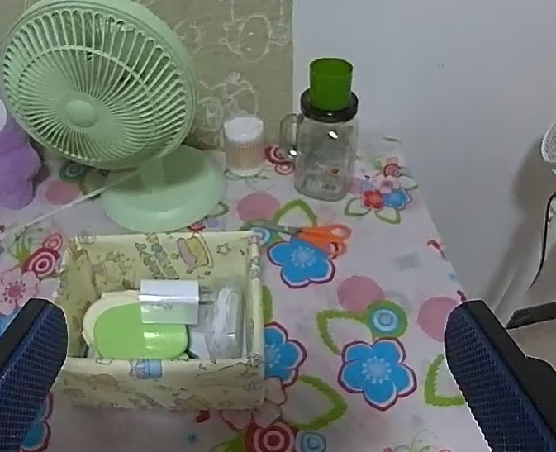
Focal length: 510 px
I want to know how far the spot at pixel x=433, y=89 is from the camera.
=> 749 millimetres.
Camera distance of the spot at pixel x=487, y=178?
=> 894 millimetres.
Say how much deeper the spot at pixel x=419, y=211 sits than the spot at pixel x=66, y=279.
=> 196 millimetres.
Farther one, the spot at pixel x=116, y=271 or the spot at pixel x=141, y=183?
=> The spot at pixel x=141, y=183.
